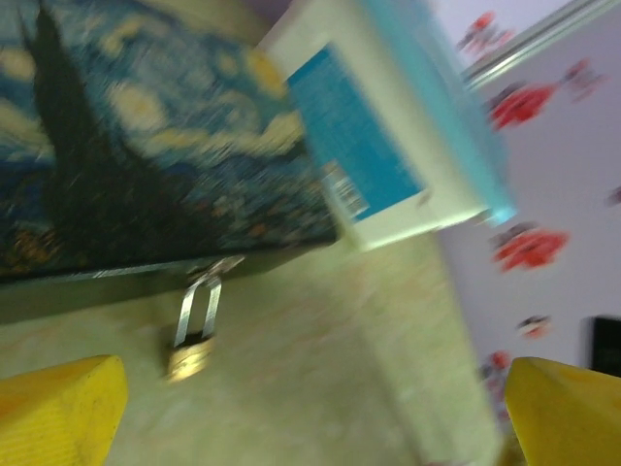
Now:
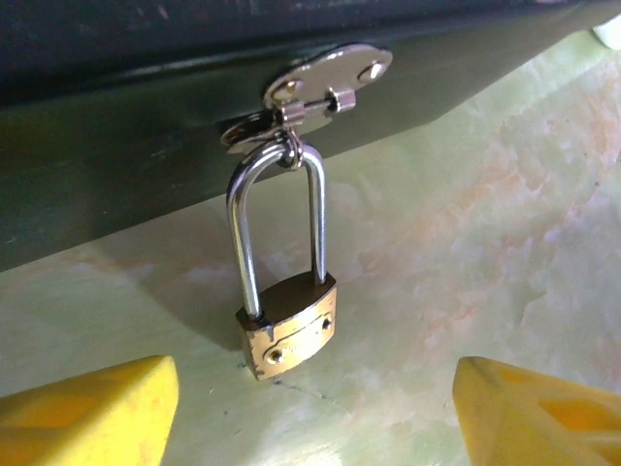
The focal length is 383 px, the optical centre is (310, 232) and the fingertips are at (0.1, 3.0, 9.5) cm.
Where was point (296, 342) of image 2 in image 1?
[190, 361]
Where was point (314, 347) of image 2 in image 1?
[197, 367]
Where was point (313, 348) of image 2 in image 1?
[197, 367]
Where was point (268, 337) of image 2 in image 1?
[179, 355]
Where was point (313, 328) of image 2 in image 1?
[201, 355]
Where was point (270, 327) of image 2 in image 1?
[182, 350]
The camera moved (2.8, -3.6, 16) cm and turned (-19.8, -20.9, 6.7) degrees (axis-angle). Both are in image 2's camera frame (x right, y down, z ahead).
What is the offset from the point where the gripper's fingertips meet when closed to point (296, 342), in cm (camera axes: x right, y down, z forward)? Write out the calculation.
Same point in image 1: (190, 361)
Lens distortion: small
With the camera's turn undone = (190, 361) rotated by (19.8, 20.9, -6.7) degrees = (344, 225)
Disparity in y = 225 − 342 = -117 px
Pixels from centre = 225 − 232 = -7 px
Depth = (focal length × move down − pixels from centre × move ahead) / disparity = (383 × (-3.6) − (-7) × 16) / (-117) = (-1378.8 − (-112)) / (-117) = -1266.8 / (-117) = 10.8 cm
Right of the camera = (x − centre x) × depth / focal length = (296 − 310) × 10.8 / 383 = -0.4 cm
Down from the camera = (y − centre y) × depth / focal length = (342 − 232) × 10.8 / 383 = 3.1 cm
From the fingertips = (right, down, depth) − fingertips = (-0.4, 3.1, 10.8) − (0.1, 3.0, 9.5) = (-0.5, 0.1, 1.3) cm
Would closing now pinch that exact spot? maybe
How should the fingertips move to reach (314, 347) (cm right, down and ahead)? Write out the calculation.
Same point in image 1: (197, 367)
Lens distortion: small
With the camera's turn undone = (197, 367) rotated by (19.8, 20.9, -6.7) degrees = (351, 230)
Disparity in y = 230 − 347 = -117 px
Pixels from centre = 230 − 232 = -2 px
Depth = (focal length × move down − pixels from centre × move ahead) / disparity = (383 × (-3.6) − (-2) × 16) / (-117) = (-1378.8 − (-32)) / (-117) = -1346.8 / (-117) = 11.5 cm
Right of the camera = (x − centre x) × depth / focal length = (314 − 310) × 11.5 / 383 = 0.1 cm
Down from the camera = (y − centre y) × depth / focal length = (347 − 232) × 11.5 / 383 = 3.5 cm
From the fingertips = (right, down, depth) − fingertips = (0.1, 3.5, 11.5) − (0.1, 3.0, 9.5) = (0.0, 0.5, 2.0) cm
Would closing now pinch that exact spot? maybe
